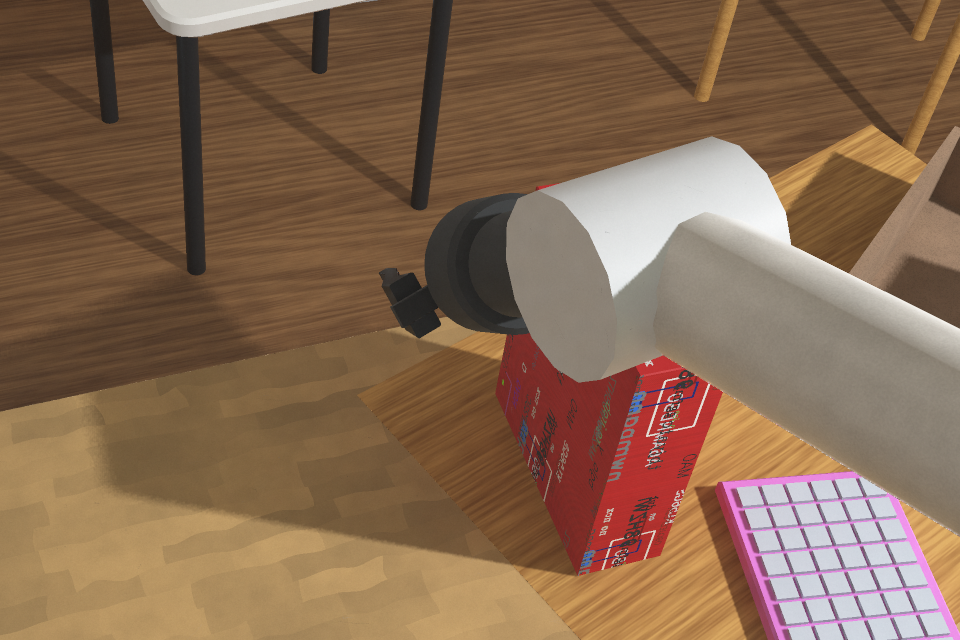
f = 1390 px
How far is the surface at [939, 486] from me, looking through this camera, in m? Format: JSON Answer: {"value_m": 0.37}
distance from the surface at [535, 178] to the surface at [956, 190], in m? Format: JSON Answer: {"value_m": 1.14}
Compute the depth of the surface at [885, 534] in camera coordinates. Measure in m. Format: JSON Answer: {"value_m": 0.98}
